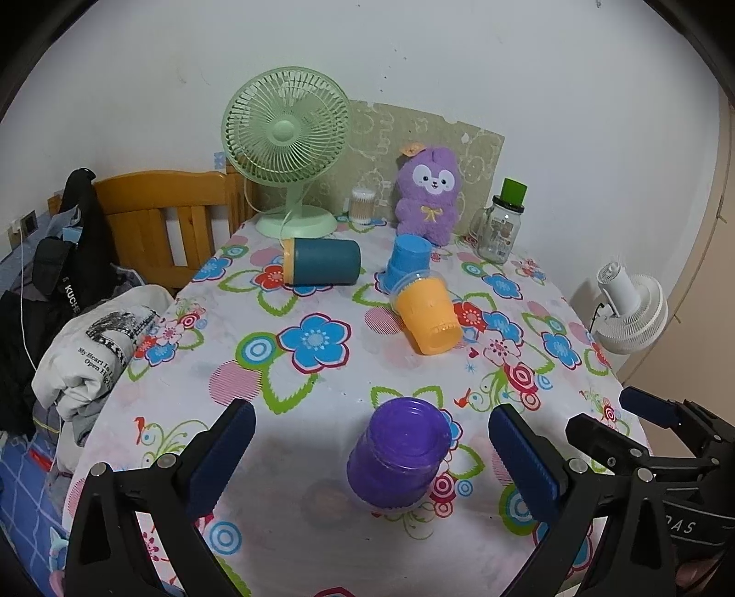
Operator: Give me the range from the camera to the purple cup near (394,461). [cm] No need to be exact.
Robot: 14 centimetres.
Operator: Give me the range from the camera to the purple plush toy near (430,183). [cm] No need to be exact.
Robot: 52 centimetres.
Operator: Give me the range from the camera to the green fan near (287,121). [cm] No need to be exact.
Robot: 33 centimetres.
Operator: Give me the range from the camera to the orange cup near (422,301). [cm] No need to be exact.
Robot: 31 centimetres.
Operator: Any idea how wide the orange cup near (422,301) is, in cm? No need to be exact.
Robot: 6 centimetres.
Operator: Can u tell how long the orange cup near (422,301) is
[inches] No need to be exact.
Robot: 4 inches.
